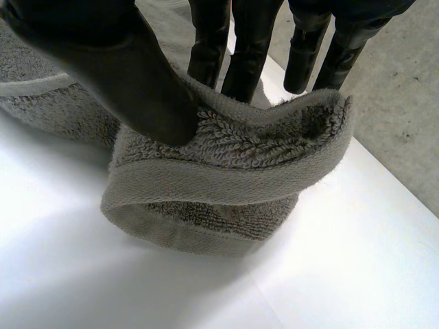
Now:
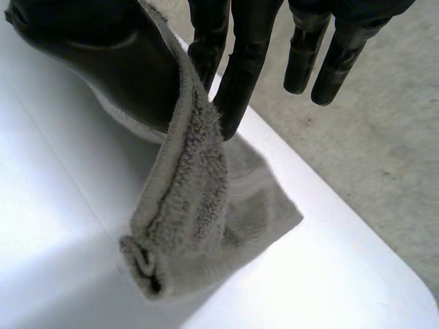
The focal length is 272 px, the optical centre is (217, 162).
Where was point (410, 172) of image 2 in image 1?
out of view
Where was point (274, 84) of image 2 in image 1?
[366, 96]
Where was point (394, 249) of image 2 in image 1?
out of view
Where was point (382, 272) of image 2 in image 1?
out of view
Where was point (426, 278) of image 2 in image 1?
out of view
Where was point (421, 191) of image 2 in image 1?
out of view
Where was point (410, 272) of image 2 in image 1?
out of view
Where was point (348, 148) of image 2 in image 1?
out of view
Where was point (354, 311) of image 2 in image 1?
out of view
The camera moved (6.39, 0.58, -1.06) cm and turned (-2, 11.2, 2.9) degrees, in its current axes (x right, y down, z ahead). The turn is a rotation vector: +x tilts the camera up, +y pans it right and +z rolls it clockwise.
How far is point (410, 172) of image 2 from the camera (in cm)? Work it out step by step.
Match in image 1: out of view, so can't triangulate
Depth by eye ~ 55.2 cm
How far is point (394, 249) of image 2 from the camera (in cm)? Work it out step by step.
Match in image 1: out of view, so can't triangulate
Depth by eye ~ 58.9 cm
